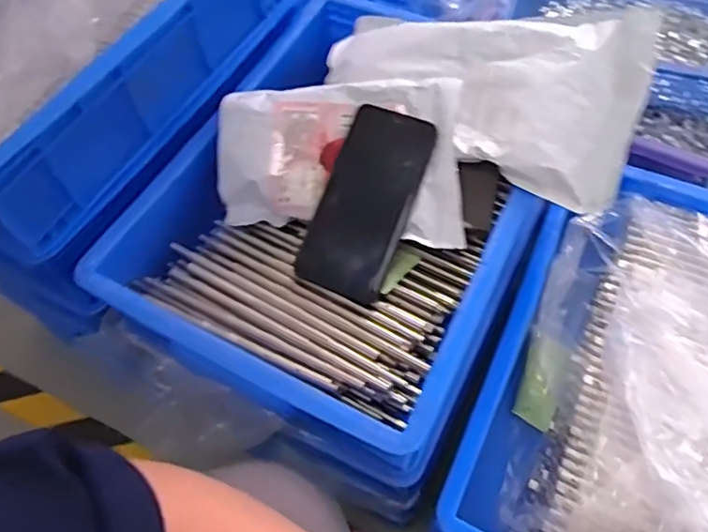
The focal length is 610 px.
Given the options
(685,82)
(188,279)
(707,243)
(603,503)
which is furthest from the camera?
(685,82)

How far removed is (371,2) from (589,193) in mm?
355

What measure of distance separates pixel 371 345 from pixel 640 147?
453 millimetres

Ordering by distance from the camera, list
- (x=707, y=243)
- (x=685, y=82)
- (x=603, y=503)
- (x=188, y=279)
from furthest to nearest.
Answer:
(x=685, y=82), (x=707, y=243), (x=188, y=279), (x=603, y=503)

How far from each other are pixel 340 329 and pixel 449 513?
161mm

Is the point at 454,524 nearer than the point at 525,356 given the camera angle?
Yes

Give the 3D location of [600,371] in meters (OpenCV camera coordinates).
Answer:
(0.214, 0.089, 0.533)

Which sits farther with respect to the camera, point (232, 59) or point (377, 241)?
point (232, 59)

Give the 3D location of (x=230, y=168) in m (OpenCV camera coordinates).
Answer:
(-0.108, -0.087, 0.527)

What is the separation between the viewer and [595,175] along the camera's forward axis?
1.600ft

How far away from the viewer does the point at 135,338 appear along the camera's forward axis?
560 mm

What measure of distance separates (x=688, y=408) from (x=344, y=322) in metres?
0.290

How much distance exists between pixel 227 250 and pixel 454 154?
21.3 centimetres

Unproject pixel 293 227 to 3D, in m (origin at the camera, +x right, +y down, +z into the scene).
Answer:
(-0.054, -0.036, 0.541)

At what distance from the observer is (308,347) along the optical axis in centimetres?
48.9

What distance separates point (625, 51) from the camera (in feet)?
1.625

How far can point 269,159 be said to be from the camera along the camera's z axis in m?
0.523

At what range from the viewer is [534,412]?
0.607m

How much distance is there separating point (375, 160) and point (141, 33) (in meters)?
0.220

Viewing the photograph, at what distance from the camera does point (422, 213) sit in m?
0.507

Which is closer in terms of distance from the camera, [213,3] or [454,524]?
[454,524]

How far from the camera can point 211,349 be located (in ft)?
1.484

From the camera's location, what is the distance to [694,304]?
57.2 centimetres
